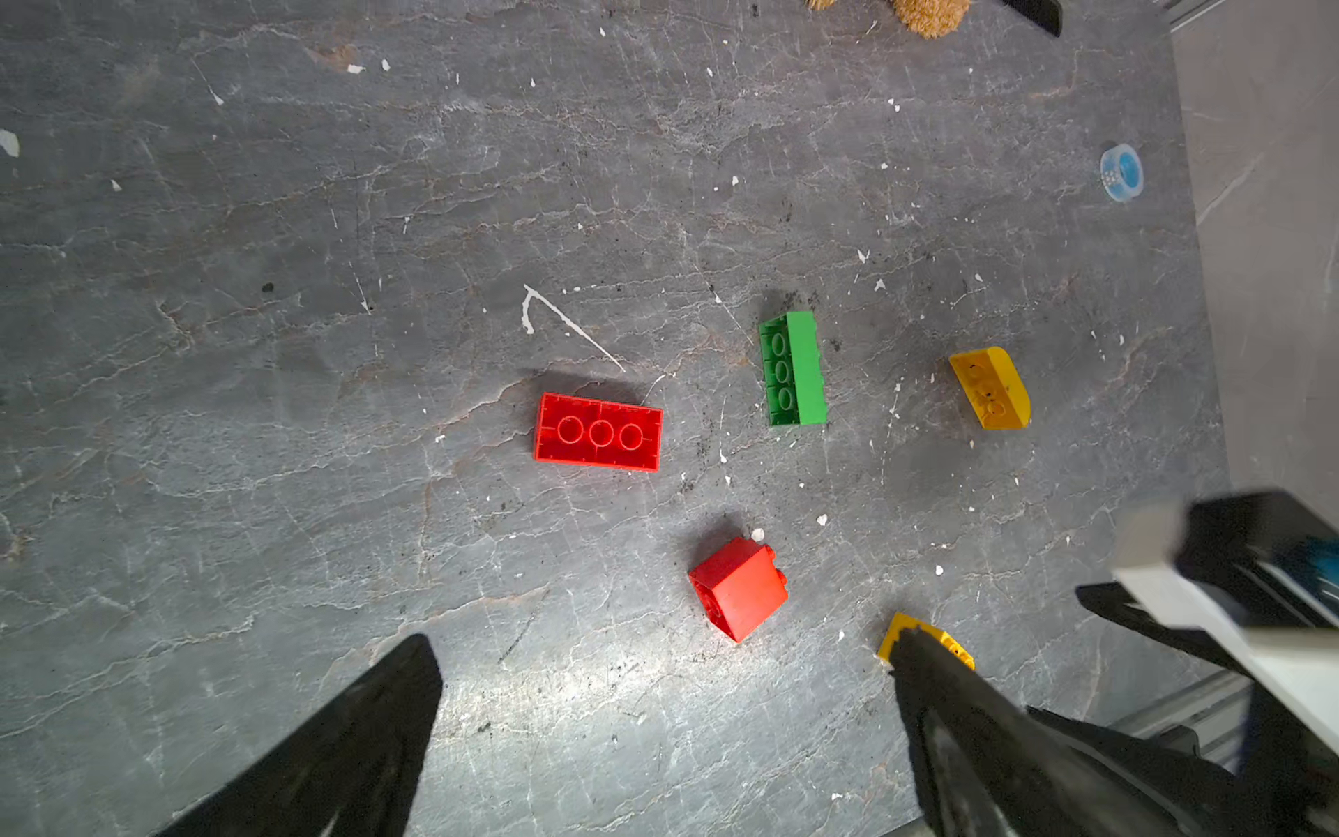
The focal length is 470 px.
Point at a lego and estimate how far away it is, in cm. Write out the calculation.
Pixel: (588, 431)
Endpoints: (536, 425), (660, 439)
Size in pixels = sqrt((660 - 536)^2 + (439 - 425)^2) = 125 px
True size ≈ 6.4 cm
Depth = focal length * true size / size in pixels = 470 * 6.4 / 125 = 24.1 cm
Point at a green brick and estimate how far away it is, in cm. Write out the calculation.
Pixel: (792, 379)
Endpoints: (785, 314), (799, 424)
Size in pixels = sqrt((799 - 785)^2 + (424 - 314)^2) = 111 px
True size ≈ 6.2 cm
Depth = focal length * true size / size in pixels = 470 * 6.2 / 111 = 26.3 cm
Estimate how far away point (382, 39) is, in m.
0.236
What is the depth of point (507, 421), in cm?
24.4
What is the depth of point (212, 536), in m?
0.197
